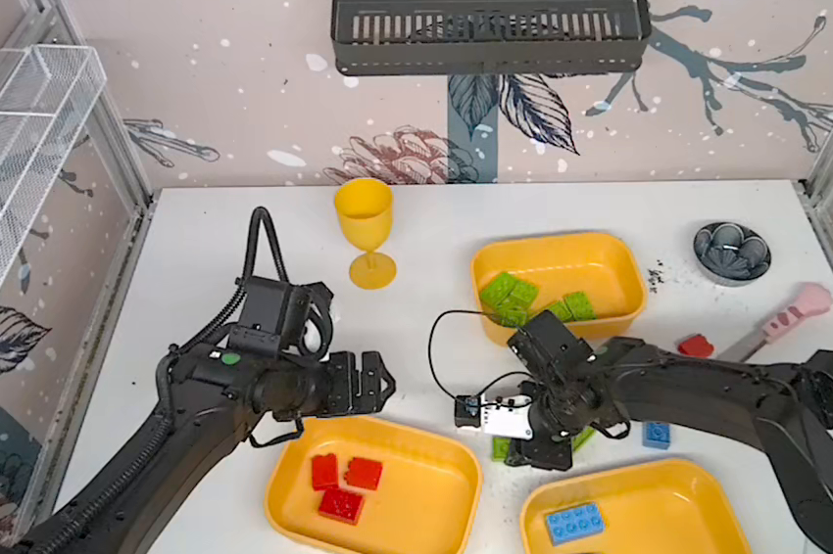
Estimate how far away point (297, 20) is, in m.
1.053
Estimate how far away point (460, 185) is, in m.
1.297
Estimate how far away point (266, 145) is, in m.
1.240
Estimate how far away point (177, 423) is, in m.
0.539
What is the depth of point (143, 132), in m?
1.208
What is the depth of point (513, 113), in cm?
119.3
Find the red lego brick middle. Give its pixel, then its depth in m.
(360, 473), 0.907 m
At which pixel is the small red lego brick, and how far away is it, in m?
(322, 468), 0.917 m
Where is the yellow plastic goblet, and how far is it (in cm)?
(364, 207), 105.6 cm
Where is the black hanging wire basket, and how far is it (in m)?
(382, 25), 0.972 m
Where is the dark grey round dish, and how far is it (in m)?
(726, 251), 1.133 m
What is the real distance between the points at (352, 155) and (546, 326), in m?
0.592
